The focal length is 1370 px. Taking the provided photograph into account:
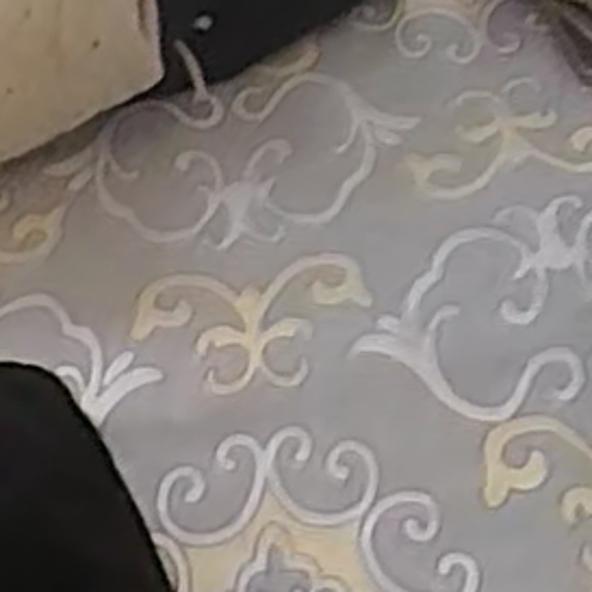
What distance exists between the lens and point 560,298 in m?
0.604

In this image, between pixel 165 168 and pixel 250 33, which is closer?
pixel 165 168

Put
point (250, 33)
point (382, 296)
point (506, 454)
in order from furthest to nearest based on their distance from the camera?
point (250, 33), point (382, 296), point (506, 454)

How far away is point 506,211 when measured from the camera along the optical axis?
0.646 m

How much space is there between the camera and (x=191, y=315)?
2.048 feet

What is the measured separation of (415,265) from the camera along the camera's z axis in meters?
0.632

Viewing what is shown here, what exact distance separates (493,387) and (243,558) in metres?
0.126

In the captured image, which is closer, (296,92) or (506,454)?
(506,454)

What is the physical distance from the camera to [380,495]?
553 mm

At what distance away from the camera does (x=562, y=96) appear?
2.258ft

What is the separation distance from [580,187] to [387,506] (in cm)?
19.4

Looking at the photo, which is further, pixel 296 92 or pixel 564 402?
pixel 296 92

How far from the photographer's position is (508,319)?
60.3 centimetres

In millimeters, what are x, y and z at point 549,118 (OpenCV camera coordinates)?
(127, -89, 683)

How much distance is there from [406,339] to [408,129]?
14.3 cm

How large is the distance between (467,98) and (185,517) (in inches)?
10.86

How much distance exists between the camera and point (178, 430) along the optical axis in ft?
1.901

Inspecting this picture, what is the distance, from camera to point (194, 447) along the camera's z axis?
1.880ft

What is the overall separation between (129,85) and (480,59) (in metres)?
0.189

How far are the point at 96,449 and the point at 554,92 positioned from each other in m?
0.311

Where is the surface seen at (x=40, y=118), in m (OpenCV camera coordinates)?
(-0.125, -0.087, 0.671)

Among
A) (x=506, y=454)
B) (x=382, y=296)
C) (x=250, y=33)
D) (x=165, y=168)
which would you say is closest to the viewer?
(x=506, y=454)

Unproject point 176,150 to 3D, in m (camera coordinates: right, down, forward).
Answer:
(-0.061, -0.074, 0.698)
